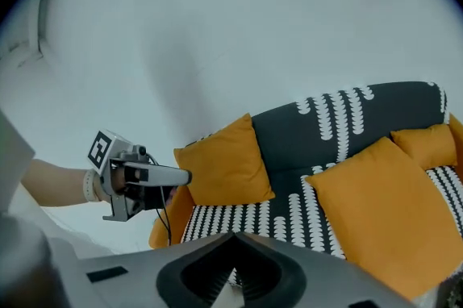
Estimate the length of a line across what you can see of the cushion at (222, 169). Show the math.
Real span ≈ 33.7 cm
Edges: (212, 134), (233, 204)
Apparent span = √((233 − 212)² + (204 − 134)²) = 73 px
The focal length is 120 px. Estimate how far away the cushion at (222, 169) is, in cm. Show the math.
Distance from the camera = focal length × real span ÷ apparent span = 120 × 33.7 ÷ 73 = 55.4 cm
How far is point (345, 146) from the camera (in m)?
0.396
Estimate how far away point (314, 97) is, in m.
0.377
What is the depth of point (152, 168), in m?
0.154
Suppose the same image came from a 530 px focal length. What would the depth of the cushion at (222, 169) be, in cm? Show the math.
Distance from the camera = focal length × real span ÷ apparent span = 530 × 33.7 ÷ 73 = 244.7 cm
